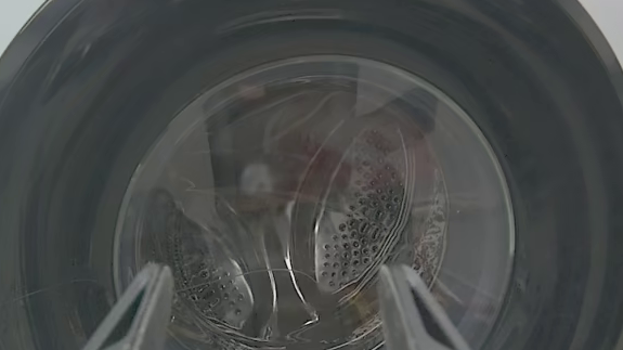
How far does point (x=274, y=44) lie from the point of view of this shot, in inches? 12.9
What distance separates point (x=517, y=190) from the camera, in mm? 399
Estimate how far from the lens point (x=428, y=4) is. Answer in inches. 13.2
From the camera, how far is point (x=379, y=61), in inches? 13.8
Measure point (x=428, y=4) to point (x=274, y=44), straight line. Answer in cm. 9.4
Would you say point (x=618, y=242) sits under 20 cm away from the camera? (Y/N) N
